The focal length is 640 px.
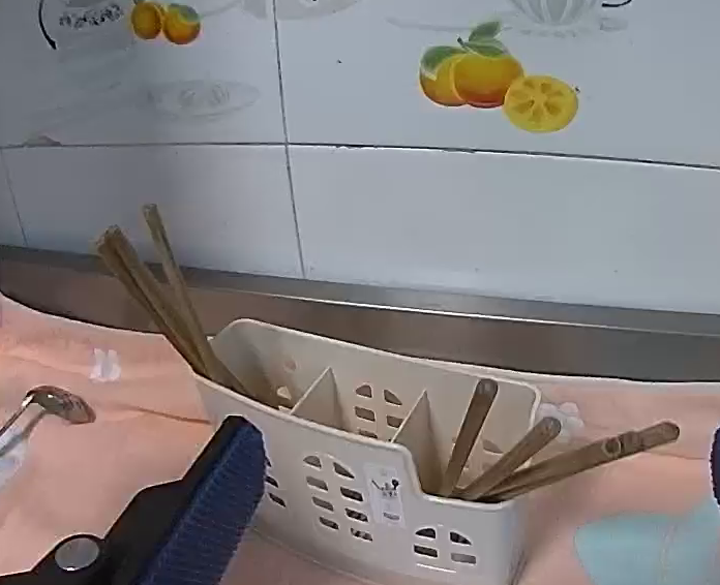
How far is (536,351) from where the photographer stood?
1.413ft

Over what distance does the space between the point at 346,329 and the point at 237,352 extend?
3.97 inches

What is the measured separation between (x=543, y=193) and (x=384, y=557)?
0.252m

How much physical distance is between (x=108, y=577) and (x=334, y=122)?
1.238 ft

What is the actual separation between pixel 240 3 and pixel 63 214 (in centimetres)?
28.7

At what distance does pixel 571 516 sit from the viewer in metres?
0.410

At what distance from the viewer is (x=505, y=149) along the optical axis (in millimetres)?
391

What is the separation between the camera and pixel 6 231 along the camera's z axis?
23.98 inches

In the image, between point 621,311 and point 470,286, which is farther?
point 470,286

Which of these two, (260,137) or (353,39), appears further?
(260,137)

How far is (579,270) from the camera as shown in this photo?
0.418m

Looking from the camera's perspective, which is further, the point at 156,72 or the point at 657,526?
the point at 156,72

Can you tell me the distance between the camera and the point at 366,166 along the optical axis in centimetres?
43.1

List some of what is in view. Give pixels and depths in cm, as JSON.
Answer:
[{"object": "metal spoon", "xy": [61, 403], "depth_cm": 52.4}]

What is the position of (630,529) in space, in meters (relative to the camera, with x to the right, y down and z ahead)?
(0.179, 0.167, 0.389)

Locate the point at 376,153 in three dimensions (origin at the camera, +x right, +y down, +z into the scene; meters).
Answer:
(0.010, -0.093, 0.424)

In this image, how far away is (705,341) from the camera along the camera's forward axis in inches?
15.19

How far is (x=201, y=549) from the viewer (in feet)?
0.311
